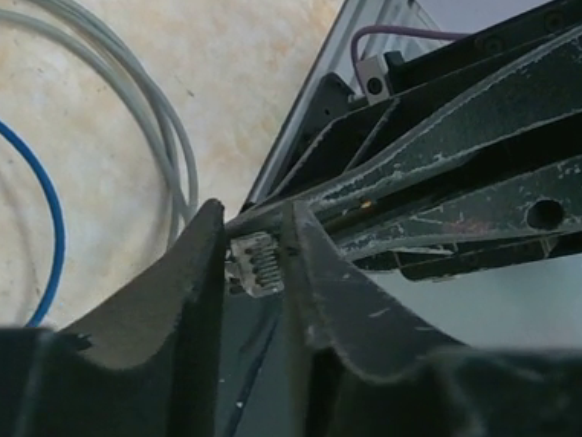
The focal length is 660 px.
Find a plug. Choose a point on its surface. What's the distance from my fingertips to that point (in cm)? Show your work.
Where the fingertips would meet: pixel (253, 217), depth ≈ 14.9 cm
Plug: pixel (255, 260), depth ≈ 15.8 cm
Ahead = object depth − fingertip depth = 15.8 − 14.9 = 0.9 cm
Right of the fingertips ≈ 0.1 cm
Down from the fingertips ≈ 1.1 cm
Straight-line distance = √(ahead² + right² + down²) = √(0.9² + 0.1² + 1.1²) = 1.4 cm
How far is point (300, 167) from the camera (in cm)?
20.1
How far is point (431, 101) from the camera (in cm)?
19.8
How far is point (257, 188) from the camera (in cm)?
53.1
